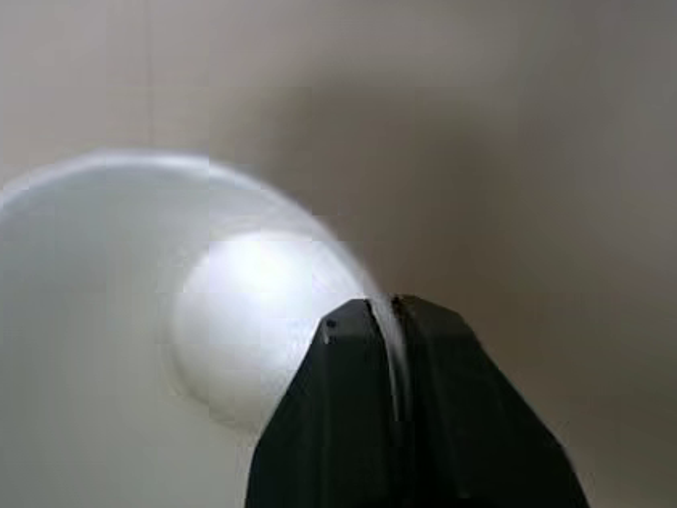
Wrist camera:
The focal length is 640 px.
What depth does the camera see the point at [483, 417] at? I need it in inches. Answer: 2.6 inches
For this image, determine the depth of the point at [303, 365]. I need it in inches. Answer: 2.9 inches
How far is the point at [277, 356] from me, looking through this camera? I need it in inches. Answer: 5.6 inches
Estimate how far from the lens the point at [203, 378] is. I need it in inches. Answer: 5.9 inches
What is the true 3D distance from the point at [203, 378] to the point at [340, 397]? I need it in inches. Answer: 3.5 inches
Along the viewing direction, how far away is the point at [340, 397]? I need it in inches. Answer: 2.7 inches
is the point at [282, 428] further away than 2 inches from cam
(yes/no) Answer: yes
